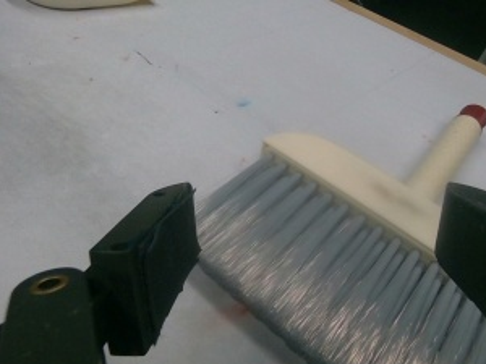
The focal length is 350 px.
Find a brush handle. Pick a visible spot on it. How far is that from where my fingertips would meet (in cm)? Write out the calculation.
Where the fingertips would meet: pixel (317, 214), depth: about 11.2 cm
Brush handle: pixel (441, 164), depth: about 21.2 cm
Forward = object depth - fingertip depth = 21.2 - 11.2 = 10.0 cm
Right of the fingertips: about 8.3 cm
Down from the fingertips: about -2.4 cm
Straight-line distance = sqrt(forward^2 + right^2 + down^2) = sqrt(10.0^2 + 8.3^2 + (-2.4)^2) = 13.2 cm
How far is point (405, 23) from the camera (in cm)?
173.3
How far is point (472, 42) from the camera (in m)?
1.474
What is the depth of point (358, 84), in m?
0.303
